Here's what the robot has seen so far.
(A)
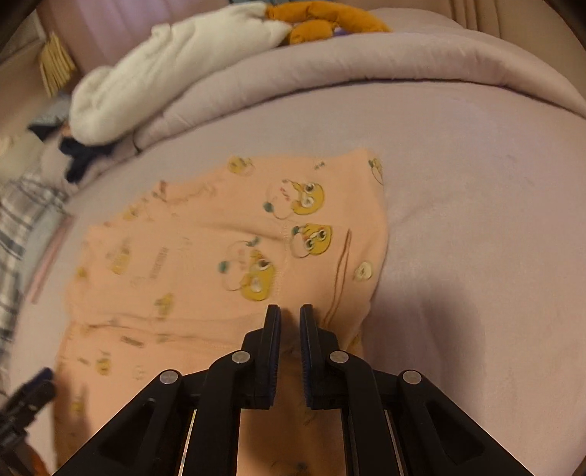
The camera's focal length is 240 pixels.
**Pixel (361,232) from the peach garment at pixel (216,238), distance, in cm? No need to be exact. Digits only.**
10

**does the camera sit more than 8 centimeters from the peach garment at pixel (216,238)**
yep

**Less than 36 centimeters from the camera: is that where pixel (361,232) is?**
yep

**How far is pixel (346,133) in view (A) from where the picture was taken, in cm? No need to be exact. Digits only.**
22

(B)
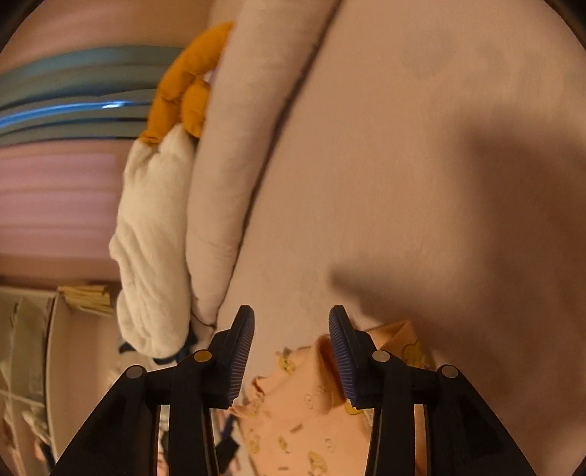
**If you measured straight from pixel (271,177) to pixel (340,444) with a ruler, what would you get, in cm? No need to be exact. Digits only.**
24

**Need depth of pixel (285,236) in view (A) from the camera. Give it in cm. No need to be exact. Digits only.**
16

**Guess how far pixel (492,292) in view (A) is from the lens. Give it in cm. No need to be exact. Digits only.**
10

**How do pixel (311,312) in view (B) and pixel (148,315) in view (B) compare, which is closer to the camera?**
pixel (311,312) in view (B)

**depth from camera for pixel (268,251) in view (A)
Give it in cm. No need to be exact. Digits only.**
16

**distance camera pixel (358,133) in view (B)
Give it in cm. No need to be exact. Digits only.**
12

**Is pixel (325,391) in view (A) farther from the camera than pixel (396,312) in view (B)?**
nope

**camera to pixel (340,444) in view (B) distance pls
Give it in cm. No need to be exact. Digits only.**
12

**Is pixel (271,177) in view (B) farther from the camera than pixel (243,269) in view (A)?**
yep

